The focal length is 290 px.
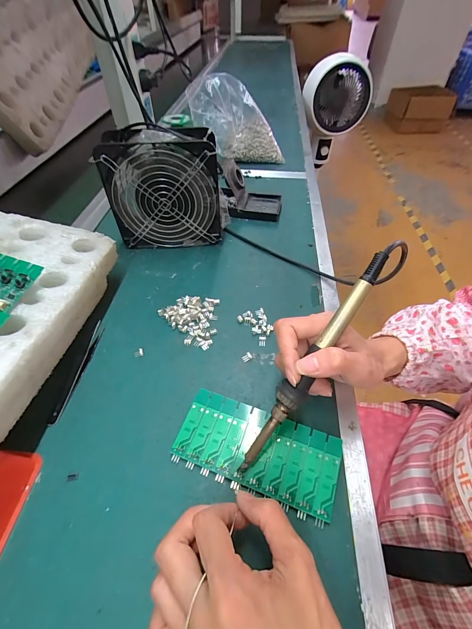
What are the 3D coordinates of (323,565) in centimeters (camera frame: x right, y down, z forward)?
(6.4, 18.4, 21.4)

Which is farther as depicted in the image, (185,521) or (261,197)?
(261,197)

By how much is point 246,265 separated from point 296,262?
0.245 feet

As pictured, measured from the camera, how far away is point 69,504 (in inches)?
9.26

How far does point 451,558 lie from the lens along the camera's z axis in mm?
261

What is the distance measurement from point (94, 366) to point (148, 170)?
0.809ft

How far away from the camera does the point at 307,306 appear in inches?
14.81

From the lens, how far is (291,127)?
905 millimetres

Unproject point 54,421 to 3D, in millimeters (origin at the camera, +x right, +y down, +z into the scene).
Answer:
(-175, 103, 281)

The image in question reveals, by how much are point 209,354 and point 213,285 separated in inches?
4.19

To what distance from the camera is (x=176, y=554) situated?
177 mm

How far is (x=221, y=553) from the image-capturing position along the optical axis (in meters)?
0.17

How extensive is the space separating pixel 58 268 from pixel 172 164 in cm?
18.4

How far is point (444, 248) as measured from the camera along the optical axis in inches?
64.10

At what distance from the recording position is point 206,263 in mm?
428

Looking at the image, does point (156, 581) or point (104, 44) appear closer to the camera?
point (156, 581)

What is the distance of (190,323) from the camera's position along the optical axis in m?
0.35

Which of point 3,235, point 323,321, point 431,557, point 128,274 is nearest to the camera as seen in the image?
point 323,321

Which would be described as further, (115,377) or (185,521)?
(115,377)

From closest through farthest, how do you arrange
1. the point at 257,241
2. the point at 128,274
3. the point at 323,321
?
the point at 323,321 → the point at 128,274 → the point at 257,241

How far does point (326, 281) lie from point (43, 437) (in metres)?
0.37

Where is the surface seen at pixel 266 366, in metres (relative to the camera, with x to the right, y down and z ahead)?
(0.033, 0.057, 0.320)

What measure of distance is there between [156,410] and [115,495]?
7.5 centimetres
